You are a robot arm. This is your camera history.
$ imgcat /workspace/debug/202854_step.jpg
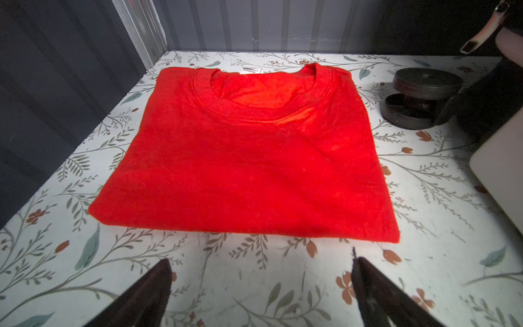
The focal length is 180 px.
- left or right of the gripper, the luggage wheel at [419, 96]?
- right
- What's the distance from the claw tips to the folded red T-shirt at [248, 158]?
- 92 mm
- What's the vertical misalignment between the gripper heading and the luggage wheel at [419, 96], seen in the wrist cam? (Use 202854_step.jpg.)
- up 62 mm
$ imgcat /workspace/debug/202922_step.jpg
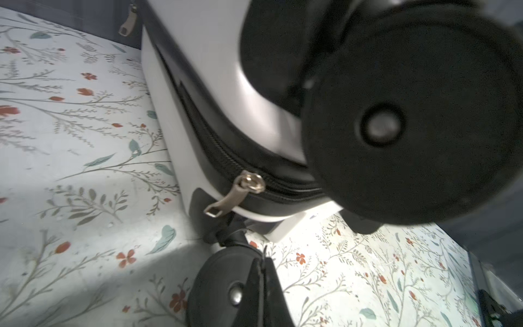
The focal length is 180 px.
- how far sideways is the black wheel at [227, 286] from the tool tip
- left 21 mm
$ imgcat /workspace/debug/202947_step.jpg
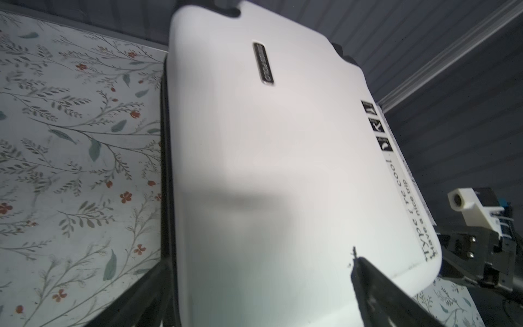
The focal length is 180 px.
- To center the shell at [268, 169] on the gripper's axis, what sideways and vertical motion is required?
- right 7 mm and up 16 mm
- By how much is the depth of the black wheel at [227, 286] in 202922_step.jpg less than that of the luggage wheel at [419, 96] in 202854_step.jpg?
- 66 mm
